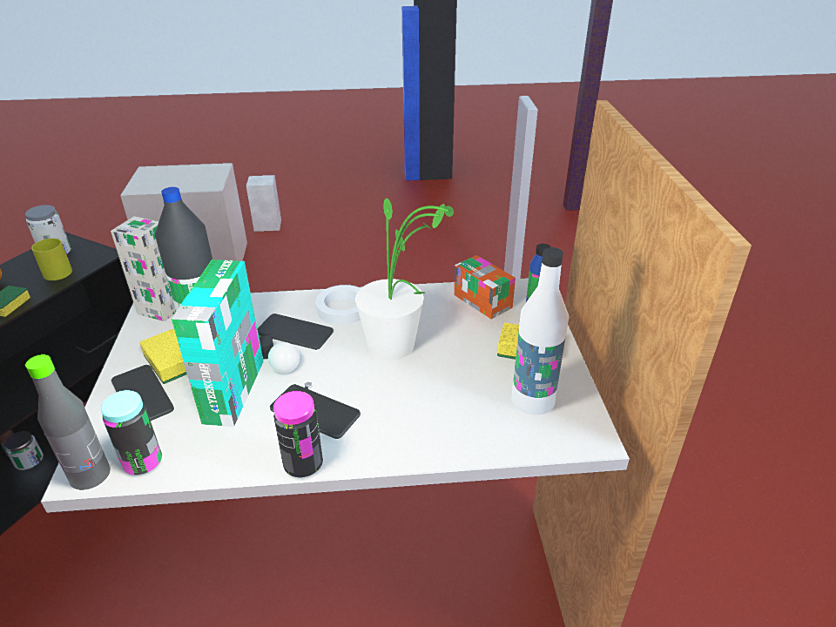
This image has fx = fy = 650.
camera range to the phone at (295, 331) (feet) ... 4
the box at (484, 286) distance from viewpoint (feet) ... 4
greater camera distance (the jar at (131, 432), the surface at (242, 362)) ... surface at (242, 362)
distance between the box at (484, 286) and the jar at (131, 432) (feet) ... 2
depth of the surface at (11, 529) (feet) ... 6
